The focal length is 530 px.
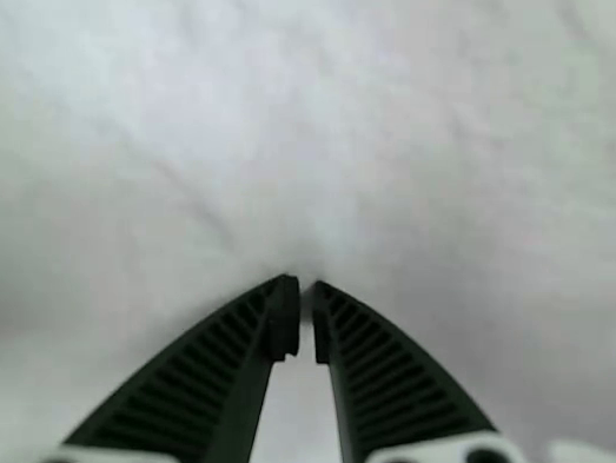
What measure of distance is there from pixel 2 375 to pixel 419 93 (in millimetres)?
144

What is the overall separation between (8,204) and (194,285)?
0.053 meters

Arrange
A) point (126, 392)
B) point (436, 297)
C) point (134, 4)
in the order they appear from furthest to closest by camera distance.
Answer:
point (436, 297) > point (134, 4) > point (126, 392)

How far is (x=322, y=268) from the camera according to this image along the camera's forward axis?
6.16 inches

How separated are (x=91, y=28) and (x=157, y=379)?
0.278ft

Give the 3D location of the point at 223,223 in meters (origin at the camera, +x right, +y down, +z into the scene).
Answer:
(-0.024, -0.002, 0.150)

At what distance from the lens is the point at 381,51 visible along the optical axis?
134 mm

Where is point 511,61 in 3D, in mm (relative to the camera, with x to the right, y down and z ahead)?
(53, -44, 136)

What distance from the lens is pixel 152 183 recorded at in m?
0.144

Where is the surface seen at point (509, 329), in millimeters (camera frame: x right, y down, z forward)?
(63, 31, 168)

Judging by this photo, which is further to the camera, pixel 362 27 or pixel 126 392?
pixel 362 27

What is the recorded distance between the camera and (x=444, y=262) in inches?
6.23

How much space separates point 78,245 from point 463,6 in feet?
0.392

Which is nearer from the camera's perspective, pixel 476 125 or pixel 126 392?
pixel 126 392

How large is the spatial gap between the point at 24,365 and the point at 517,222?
151 mm

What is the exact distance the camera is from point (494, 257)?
0.518ft

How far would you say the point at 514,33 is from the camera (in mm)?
133

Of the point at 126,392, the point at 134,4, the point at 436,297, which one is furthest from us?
the point at 436,297

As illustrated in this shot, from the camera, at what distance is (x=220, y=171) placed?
144 millimetres

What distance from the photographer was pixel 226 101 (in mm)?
136

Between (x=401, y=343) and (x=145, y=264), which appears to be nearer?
(x=401, y=343)

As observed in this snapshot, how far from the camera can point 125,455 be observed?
0.075m
